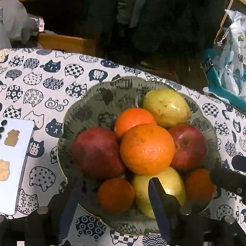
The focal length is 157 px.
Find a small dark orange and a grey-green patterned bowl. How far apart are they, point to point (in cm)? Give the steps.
Small dark orange: at (116, 194), depth ≈ 17.1 cm
Grey-green patterned bowl: at (73, 110), depth ≈ 22.9 cm
Gap in the image plane ≈ 12.4 cm
Depth gap = 22.9 - 17.1 = 5.8 cm
Distance = sqrt(gap in the image plane^2 + depth gap^2) = sqrt(12.4^2 + 5.8^2) = 13.7 cm
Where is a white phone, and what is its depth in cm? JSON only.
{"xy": [5, 164], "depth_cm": 19.9}
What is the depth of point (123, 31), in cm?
46.2
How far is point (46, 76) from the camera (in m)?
0.285
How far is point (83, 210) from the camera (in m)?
0.202
